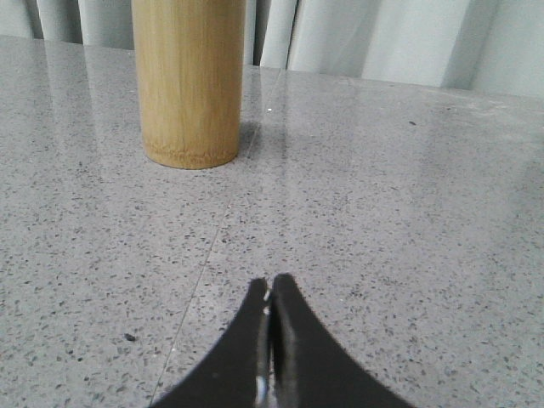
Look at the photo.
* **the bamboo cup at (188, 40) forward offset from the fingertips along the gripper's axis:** 19.8 centimetres
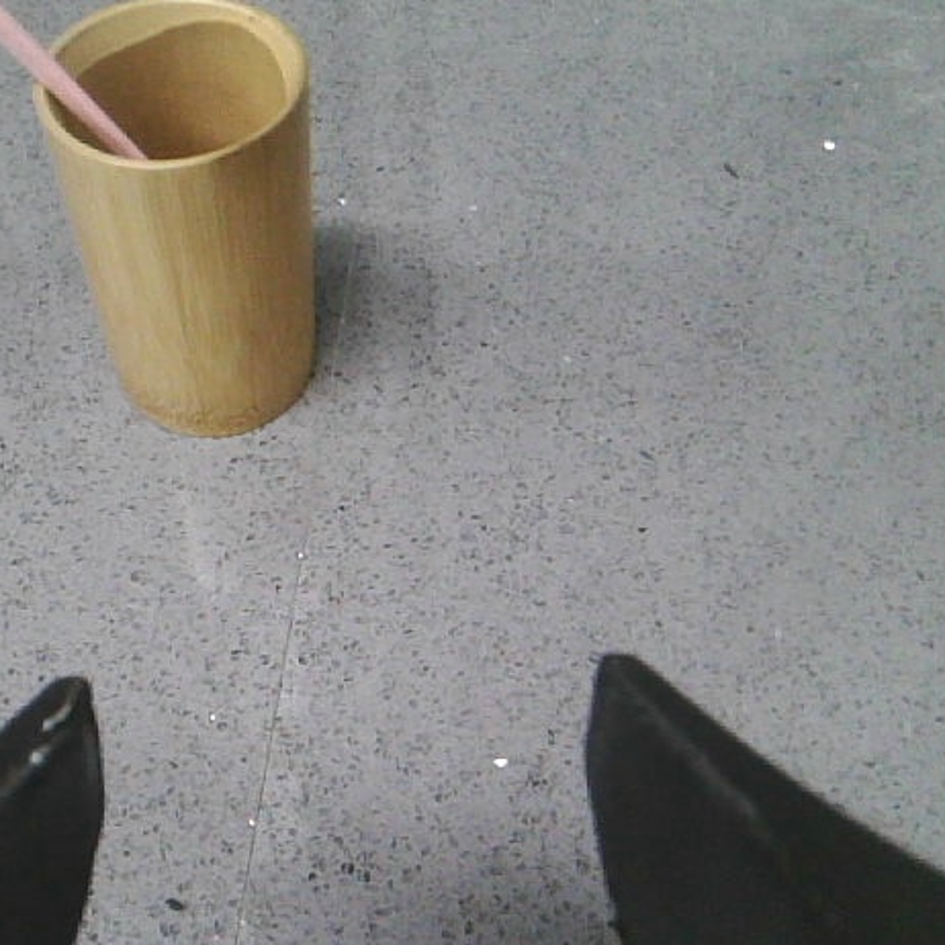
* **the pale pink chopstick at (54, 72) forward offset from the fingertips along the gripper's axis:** 21.1 centimetres
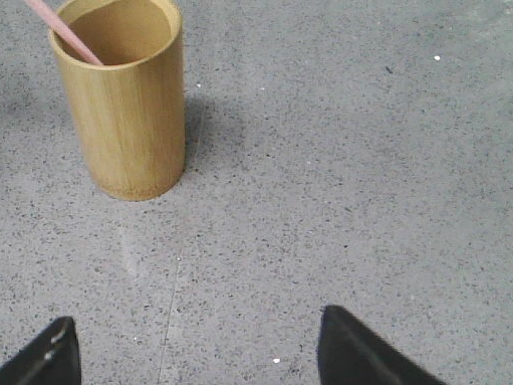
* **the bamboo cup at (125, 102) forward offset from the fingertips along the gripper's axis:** 20.4 centimetres
